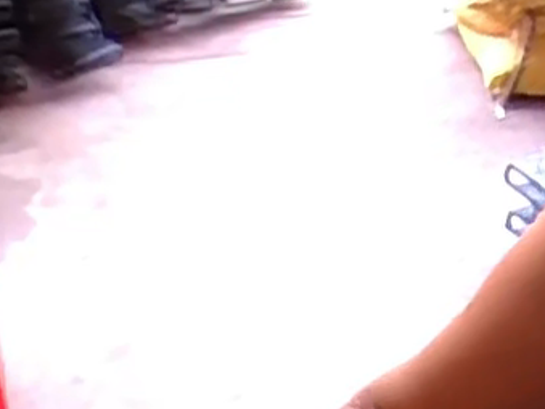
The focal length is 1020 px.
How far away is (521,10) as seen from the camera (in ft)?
7.842

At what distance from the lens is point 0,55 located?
1841 mm

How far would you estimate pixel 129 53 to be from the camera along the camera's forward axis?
205.3 cm

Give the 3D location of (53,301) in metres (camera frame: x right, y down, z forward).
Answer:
(-0.332, 0.147, 1.526)

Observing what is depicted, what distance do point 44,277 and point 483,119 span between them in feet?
3.678

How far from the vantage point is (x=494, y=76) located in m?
2.390

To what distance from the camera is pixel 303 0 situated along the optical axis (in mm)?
2705

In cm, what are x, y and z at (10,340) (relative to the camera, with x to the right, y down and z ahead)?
(-36.8, 19.0, 140.5)

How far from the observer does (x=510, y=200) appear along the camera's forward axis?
2.226m

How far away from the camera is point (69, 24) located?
1.884 m

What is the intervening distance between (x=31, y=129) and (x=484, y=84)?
3.506 ft

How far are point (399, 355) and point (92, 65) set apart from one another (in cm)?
89.5

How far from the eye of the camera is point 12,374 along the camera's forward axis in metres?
1.376

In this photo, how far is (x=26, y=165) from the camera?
1843 millimetres

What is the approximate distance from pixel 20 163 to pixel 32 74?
0.609 ft

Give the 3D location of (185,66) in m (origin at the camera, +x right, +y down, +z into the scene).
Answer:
(-0.186, -0.293, 2.198)
